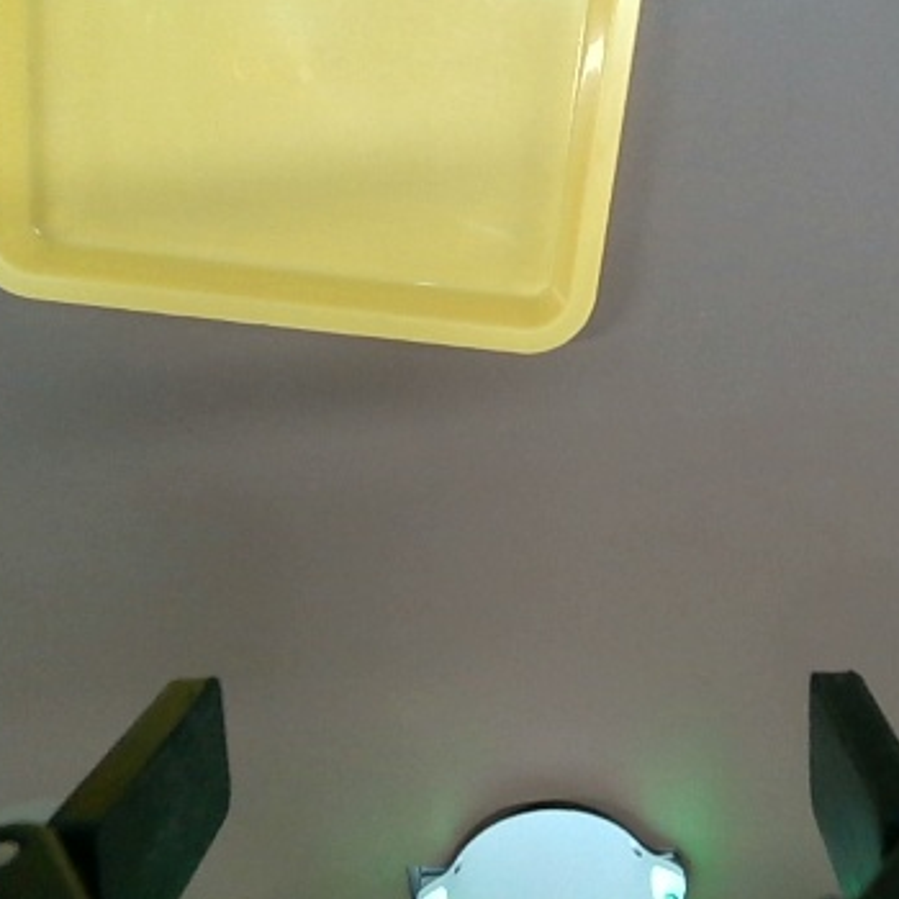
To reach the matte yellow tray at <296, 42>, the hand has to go left.
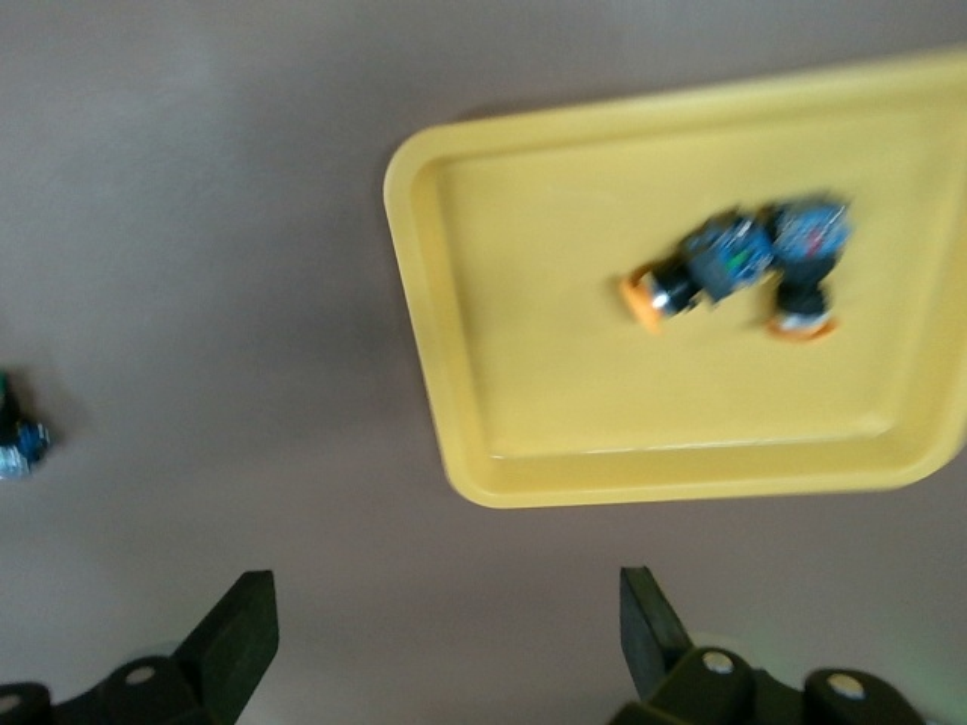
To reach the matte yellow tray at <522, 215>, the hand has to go right.
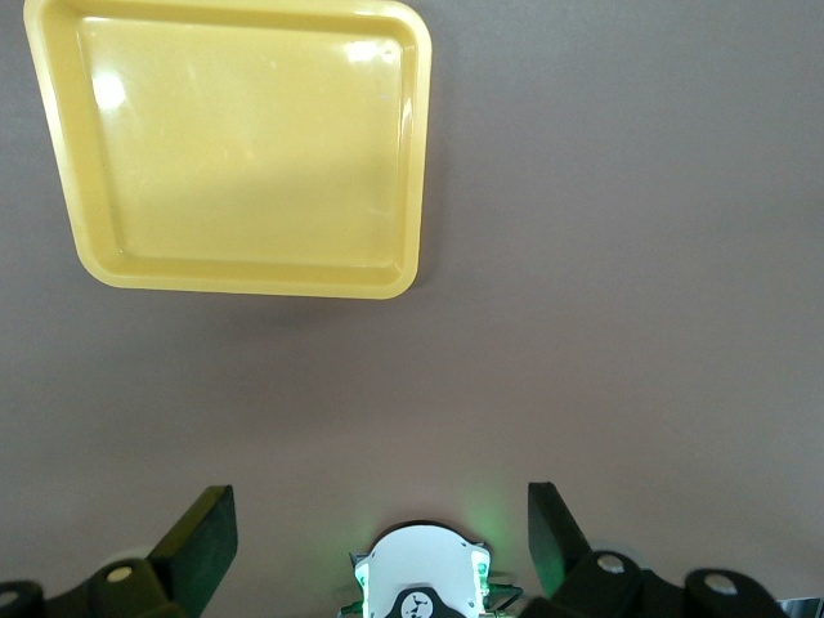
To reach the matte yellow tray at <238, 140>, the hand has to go left.
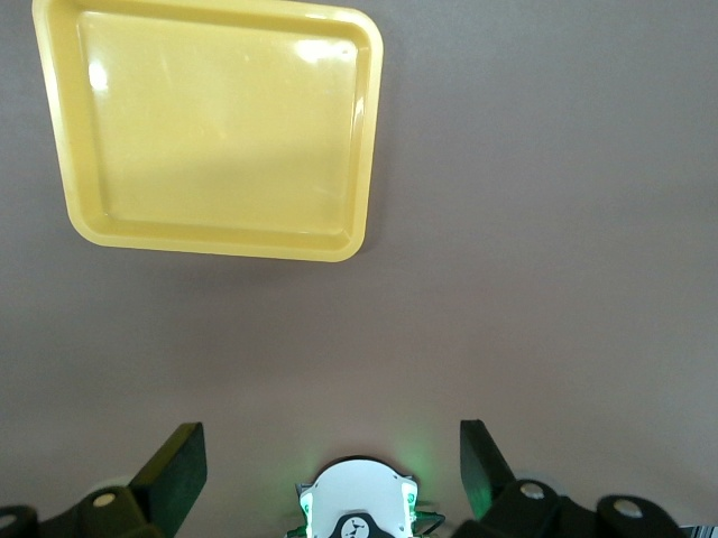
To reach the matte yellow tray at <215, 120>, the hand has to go left.
